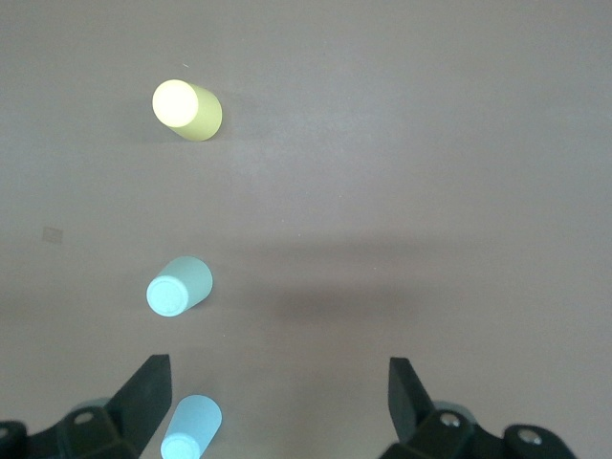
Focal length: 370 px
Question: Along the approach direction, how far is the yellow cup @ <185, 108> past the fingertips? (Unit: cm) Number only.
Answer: 30.7

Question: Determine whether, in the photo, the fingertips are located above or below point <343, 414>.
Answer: Above.

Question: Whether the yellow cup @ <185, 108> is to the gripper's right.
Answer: No.

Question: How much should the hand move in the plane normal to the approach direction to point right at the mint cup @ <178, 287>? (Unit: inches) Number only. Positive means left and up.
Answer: [6.1, -2.0]

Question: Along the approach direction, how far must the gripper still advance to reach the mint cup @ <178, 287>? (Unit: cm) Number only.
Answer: 31.5

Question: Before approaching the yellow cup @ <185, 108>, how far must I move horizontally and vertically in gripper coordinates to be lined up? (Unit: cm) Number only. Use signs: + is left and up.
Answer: [13.5, 17.4]

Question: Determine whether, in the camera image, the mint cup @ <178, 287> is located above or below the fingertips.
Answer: Above.

